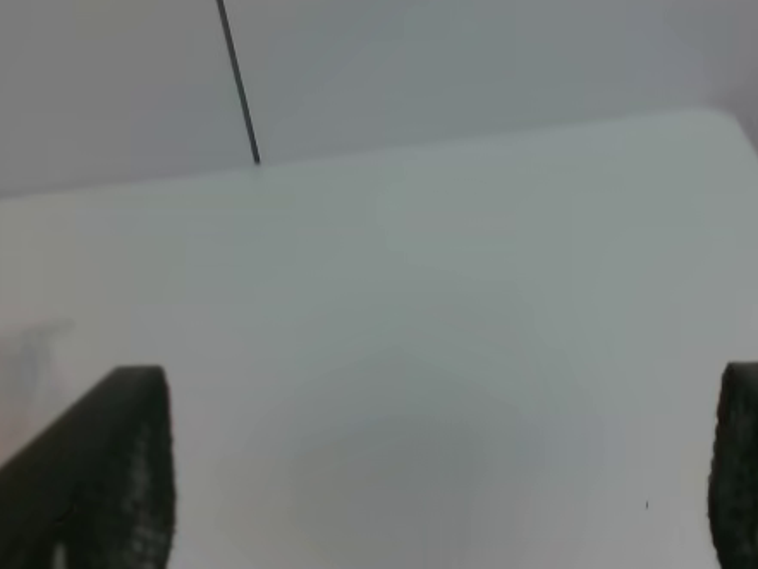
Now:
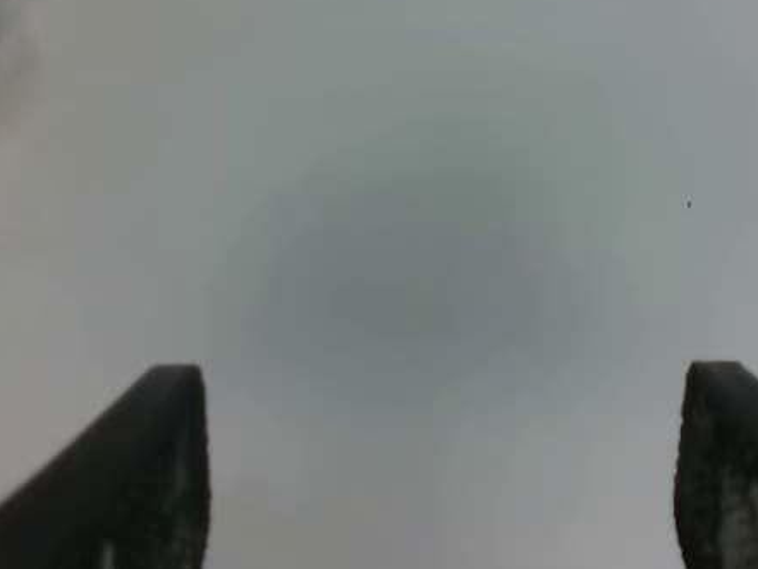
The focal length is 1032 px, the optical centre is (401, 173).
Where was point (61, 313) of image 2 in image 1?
out of view
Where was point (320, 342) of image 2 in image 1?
out of view
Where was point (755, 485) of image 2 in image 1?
on the gripper
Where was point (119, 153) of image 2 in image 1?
hidden
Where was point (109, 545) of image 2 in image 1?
on the gripper
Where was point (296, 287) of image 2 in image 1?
out of view
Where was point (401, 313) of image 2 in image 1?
out of view
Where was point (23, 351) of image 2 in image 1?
out of view
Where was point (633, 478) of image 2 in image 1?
out of view
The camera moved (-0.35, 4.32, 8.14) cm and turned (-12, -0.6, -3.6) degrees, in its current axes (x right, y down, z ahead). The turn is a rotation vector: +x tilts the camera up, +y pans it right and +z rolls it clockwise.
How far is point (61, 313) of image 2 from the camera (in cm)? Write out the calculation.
Match in image 1: out of view, so can't triangulate
Depth ≈ 38.8 cm
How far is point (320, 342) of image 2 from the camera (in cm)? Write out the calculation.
Match in image 1: out of view, so can't triangulate
Depth ≈ 37.2 cm
